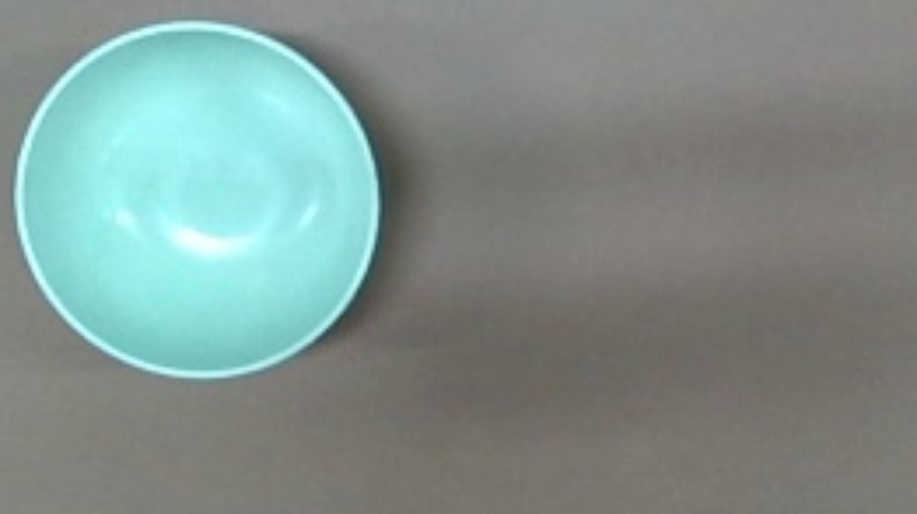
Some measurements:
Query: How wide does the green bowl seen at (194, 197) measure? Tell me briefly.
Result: I'd say 13.8 centimetres.
